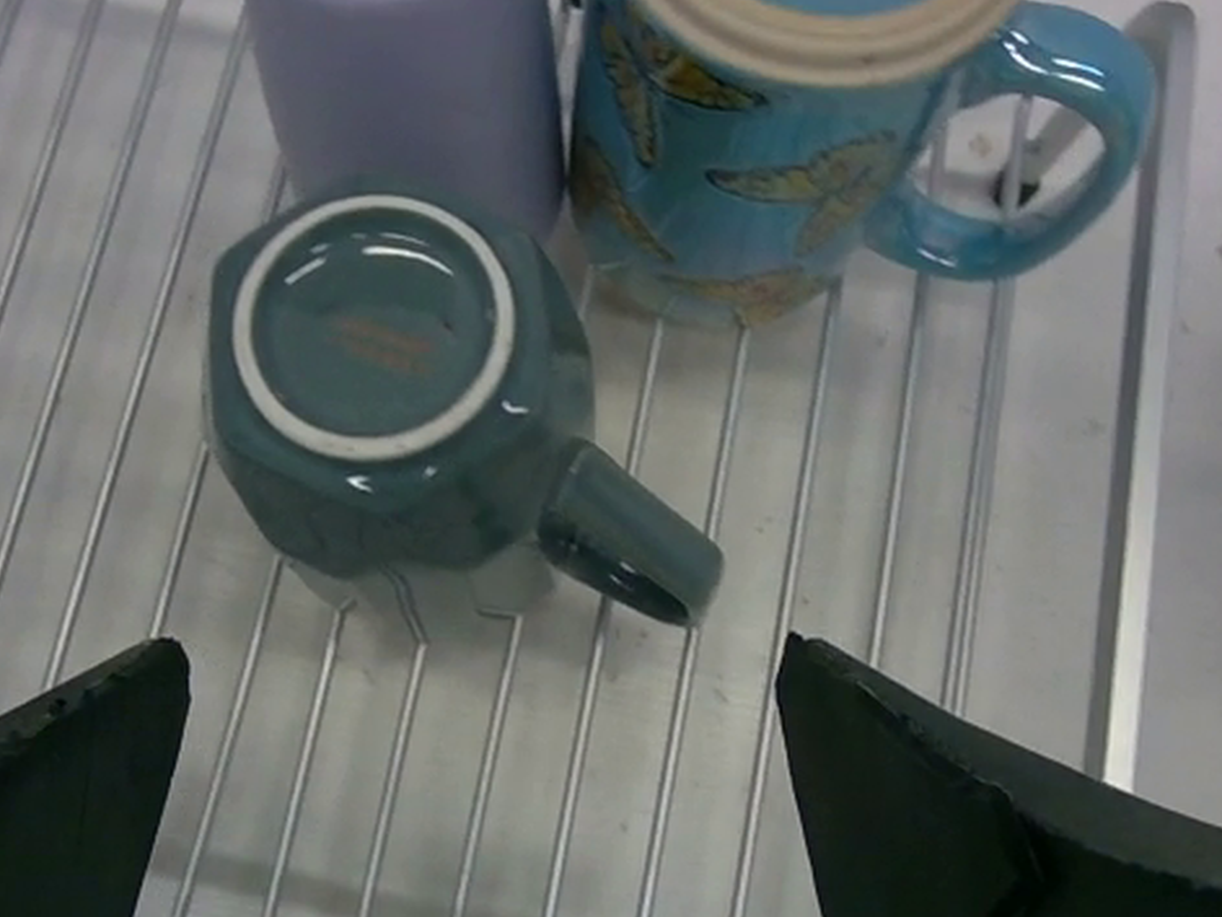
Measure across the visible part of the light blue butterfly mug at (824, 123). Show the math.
Physical span ≈ 12.0 cm
Opposite edges: (576, 123), (1148, 123)
Apparent span = 1148 − 576 = 572 px
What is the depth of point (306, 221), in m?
0.169
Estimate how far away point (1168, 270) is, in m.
0.234
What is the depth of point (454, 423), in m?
0.163
